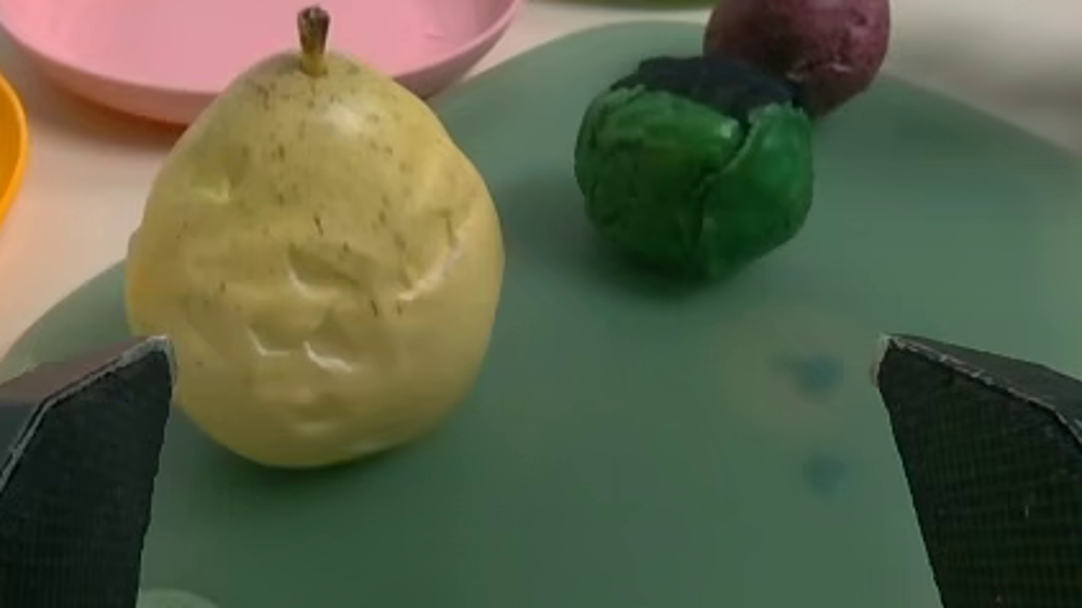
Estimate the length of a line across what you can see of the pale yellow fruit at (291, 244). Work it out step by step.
Actual size ≈ 7.2 cm
Edge pixels: (182, 135), (452, 406)
Apparent size = √((452 - 182)² + (406 - 135)²) = 383 px
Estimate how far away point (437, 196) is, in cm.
18.4
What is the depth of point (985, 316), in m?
0.265
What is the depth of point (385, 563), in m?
0.202
